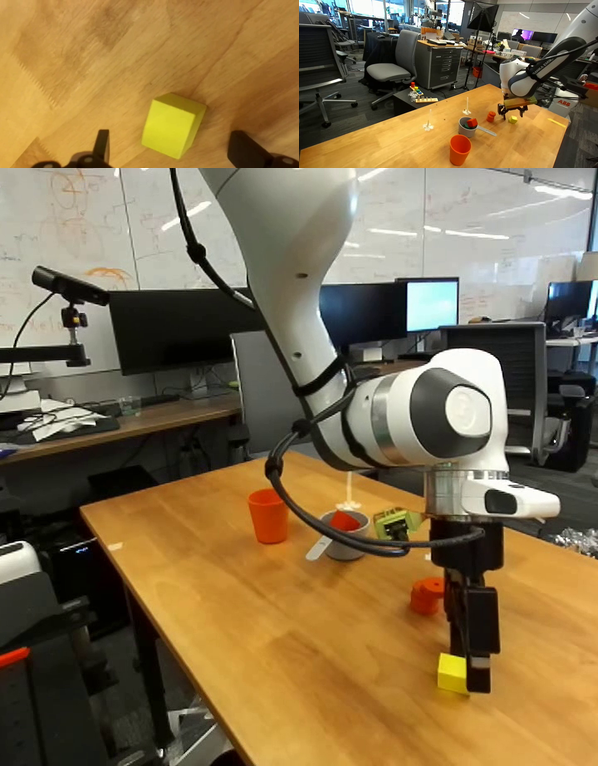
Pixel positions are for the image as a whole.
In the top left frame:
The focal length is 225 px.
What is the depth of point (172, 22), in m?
0.150
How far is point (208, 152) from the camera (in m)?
0.169
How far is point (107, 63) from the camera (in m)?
0.178
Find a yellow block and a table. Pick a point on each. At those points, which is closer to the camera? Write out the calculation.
Yellow block: pixel (170, 127), depth ≈ 14.1 cm
Table: pixel (67, 46), depth ≈ 18.7 cm
Comparison: 14.1 < 18.7
Answer: yellow block
